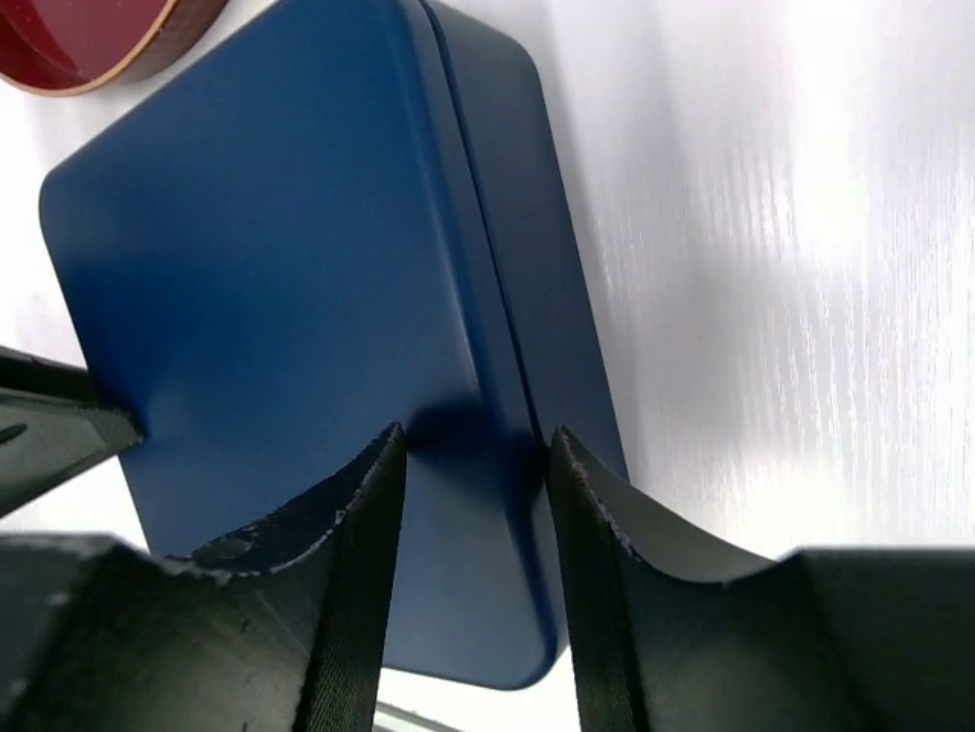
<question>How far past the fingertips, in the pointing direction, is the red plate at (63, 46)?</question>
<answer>8.8 inches.</answer>
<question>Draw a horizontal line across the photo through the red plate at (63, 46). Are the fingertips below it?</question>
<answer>Yes.</answer>
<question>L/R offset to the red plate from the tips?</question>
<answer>Left: 8.2 inches.</answer>
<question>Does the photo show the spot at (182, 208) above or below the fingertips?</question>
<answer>Above.</answer>
